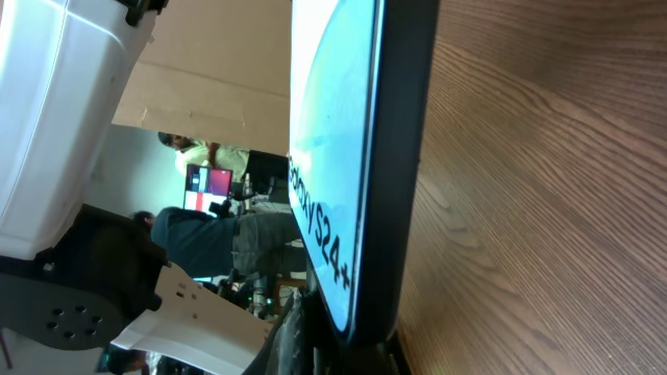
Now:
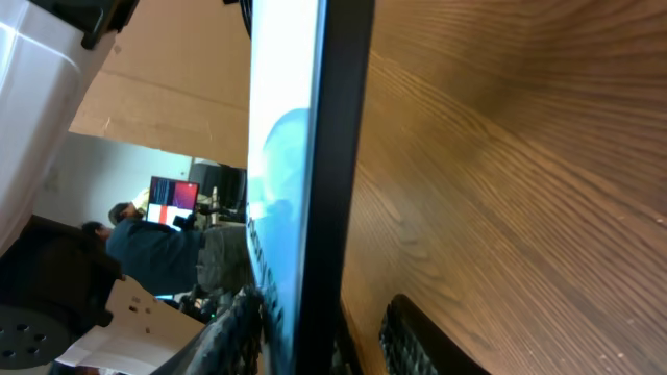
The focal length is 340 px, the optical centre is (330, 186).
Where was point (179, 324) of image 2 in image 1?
[226, 311]
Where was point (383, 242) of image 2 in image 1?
[427, 229]
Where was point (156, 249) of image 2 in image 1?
[195, 235]
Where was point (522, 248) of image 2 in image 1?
[597, 238]
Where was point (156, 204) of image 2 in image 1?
[193, 191]
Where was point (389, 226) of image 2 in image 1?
[434, 213]
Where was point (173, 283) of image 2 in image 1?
[211, 267]
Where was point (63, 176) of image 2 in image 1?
[106, 166]
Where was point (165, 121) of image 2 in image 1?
[199, 109]
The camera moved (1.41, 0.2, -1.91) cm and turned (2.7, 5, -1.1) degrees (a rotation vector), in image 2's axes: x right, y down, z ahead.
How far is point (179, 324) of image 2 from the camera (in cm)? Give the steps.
In image 1: (226, 311)
Lens distortion: small
With the camera's turn undone = (226, 311) rotated by (-2.7, -5, 1.1) degrees = (188, 331)
Parallax in x = 188 - 179 = 9 px, too small to triangulate
Depth ≈ 32.3 cm
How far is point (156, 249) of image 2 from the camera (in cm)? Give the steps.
In image 1: (195, 235)
Lens distortion: small
With the camera's turn undone = (195, 235) rotated by (-2.7, -5, 1.1) degrees = (157, 251)
Parallax in y = 251 - 249 = 2 px, too small to triangulate
Depth ≈ 161.8 cm
